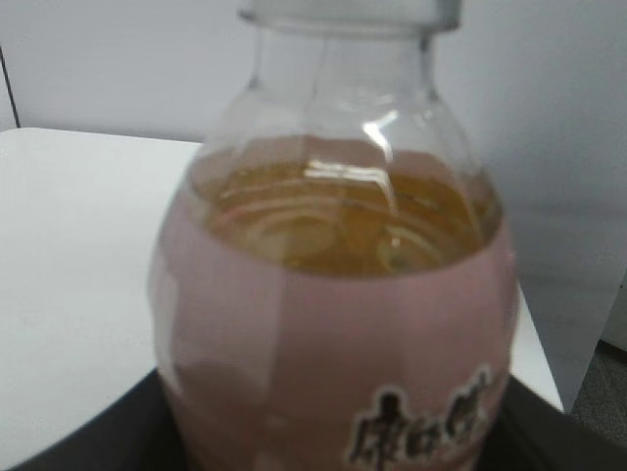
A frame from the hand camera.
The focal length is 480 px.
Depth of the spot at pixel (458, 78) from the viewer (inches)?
20.2 in
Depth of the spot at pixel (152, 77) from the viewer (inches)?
23.0 in
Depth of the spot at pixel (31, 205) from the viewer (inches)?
17.3 in
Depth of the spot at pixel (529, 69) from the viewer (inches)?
19.5 in
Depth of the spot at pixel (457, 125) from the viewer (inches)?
21.4 in
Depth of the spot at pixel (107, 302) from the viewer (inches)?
12.7 in
